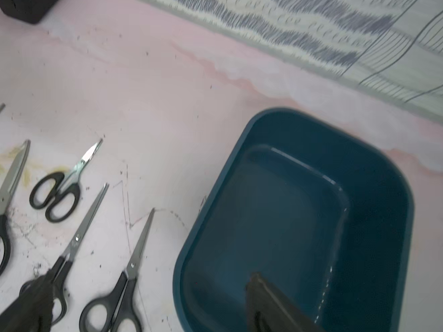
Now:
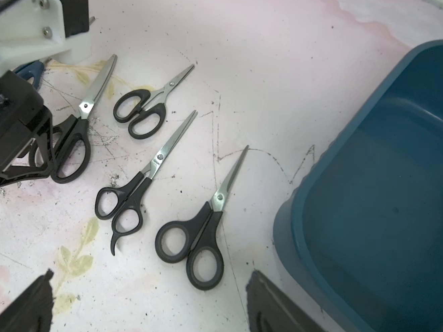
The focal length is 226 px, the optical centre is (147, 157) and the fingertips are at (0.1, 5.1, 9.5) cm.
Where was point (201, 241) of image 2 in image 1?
[121, 311]
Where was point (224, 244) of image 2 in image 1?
[141, 308]
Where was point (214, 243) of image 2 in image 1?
[131, 311]
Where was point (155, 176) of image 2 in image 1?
[75, 257]
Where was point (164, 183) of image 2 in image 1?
[84, 261]
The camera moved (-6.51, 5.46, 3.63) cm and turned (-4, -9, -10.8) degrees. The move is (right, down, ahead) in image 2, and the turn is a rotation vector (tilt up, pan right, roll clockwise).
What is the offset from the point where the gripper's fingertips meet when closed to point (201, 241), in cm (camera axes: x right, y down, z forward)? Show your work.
Same point in image 1: (121, 311)
Lens distortion: small
Without the rotation = (121, 311) rotated by (4, 9, 10.8) degrees = (131, 283)
Disparity in x = 131 - 201 = -70 px
Pixels from centre = 131 - 147 = -16 px
Depth = (focal length · move right - pixels from centre · move ahead) / disparity = (226 · (-6.51) - (-16) · 3.63) / (-70) = (-1471.26 - (-58.08)) / (-70) = -1413.18 / (-70) = 20.2 cm
Right of the camera ≈ 4.9 cm
Down from the camera ≈ 7.0 cm
Offset = (right, down, depth) - fingertips = (4.9, 7.0, 20.2) - (0.1, 5.1, 9.5) = (4.8, 1.9, 10.7) cm
Would closing now pinch that exact spot? no
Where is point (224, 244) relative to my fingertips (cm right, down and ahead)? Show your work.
Same point in image 1: (141, 308)
Lens distortion: small
Without the rotation = (141, 308) rotated by (4, 9, 10.8) degrees = (150, 286)
Disparity in x = 150 - 224 = -74 px
Pixels from centre = 150 - 147 = 3 px
Depth = (focal length · move right - pixels from centre · move ahead) / disparity = (226 · (-6.51) - 3 · 3.63) / (-74) = (-1471.26 - 10.89) / (-74) = -1482.15 / (-74) = 20.0 cm
Right of the camera ≈ 6.8 cm
Down from the camera ≈ 7.2 cm
Offset = (right, down, depth) - fingertips = (6.8, 7.2, 20.0) - (0.1, 5.1, 9.5) = (6.7, 2.1, 10.5) cm
Would closing now pinch that exact spot? no
